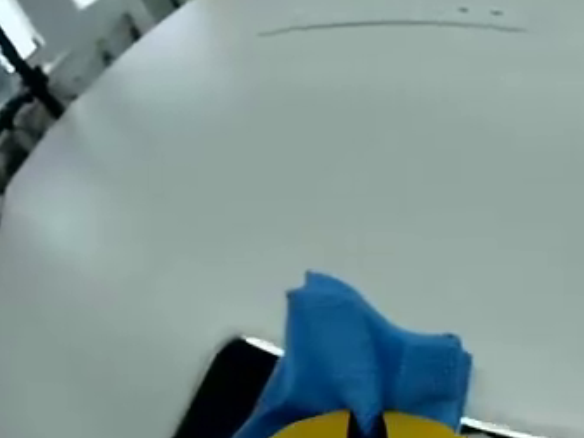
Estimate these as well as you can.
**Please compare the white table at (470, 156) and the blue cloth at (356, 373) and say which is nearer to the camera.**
The blue cloth

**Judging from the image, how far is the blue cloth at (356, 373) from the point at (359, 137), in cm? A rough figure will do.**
~15 cm

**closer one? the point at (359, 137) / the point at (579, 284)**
The point at (579, 284)

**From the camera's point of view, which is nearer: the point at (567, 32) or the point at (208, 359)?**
The point at (208, 359)

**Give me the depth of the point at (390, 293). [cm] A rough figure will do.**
~15 cm

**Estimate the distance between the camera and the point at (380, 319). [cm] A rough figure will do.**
~12 cm

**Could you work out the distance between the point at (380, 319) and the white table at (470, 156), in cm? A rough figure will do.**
~11 cm

